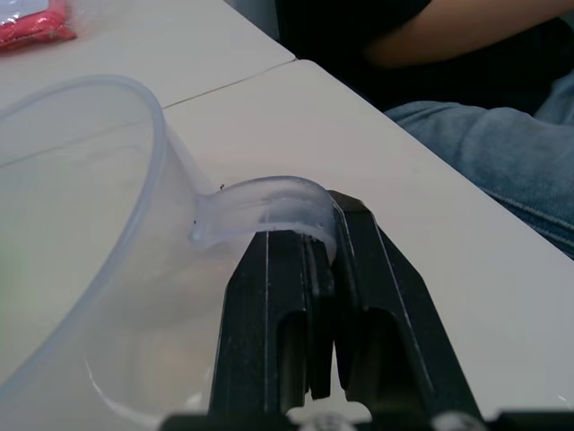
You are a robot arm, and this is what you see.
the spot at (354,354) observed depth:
0.06 meters
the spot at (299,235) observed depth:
0.07 meters
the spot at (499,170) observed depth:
0.37 meters
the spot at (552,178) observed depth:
0.33 meters
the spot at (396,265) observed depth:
0.06 meters
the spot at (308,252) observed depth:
0.07 meters
